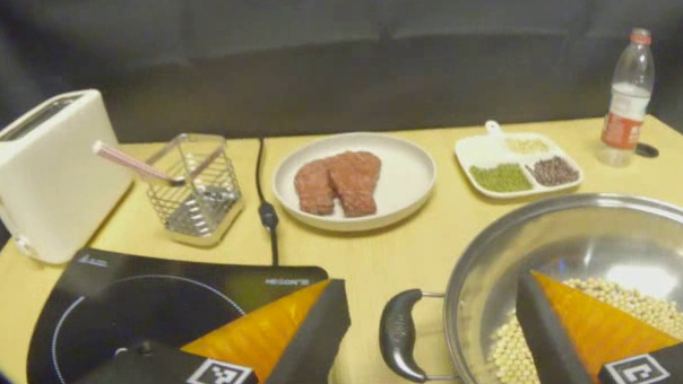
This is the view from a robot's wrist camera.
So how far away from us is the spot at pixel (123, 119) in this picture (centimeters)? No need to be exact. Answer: Around 66 cm.
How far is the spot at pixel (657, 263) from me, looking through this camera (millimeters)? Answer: Around 244 mm.
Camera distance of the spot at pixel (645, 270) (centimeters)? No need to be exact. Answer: Around 25 cm.
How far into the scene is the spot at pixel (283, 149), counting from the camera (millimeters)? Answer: Around 631 mm.
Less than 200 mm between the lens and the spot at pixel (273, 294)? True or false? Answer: False.
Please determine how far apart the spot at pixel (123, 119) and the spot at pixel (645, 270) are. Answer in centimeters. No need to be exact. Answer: Around 89 cm.
